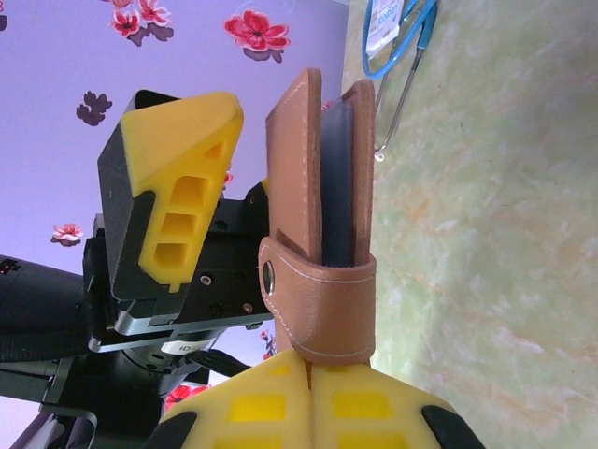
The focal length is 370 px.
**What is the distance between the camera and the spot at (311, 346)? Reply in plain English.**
Along the camera's viewing axis, the spot at (311, 346) is 8.4 cm out.

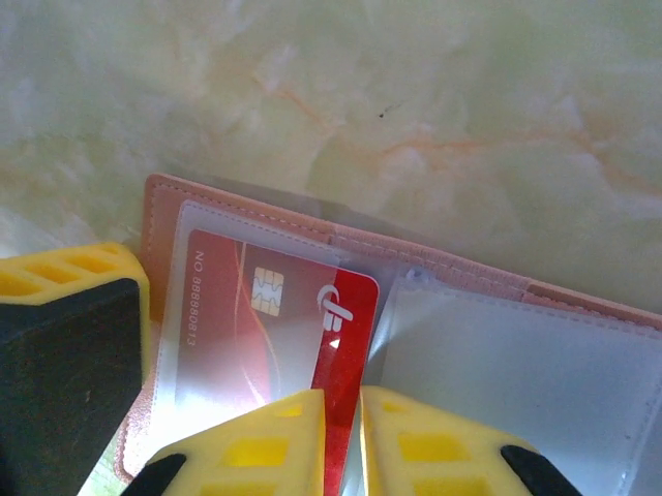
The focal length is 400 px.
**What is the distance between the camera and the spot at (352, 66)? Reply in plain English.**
Along the camera's viewing axis, the spot at (352, 66) is 9.3 cm out.

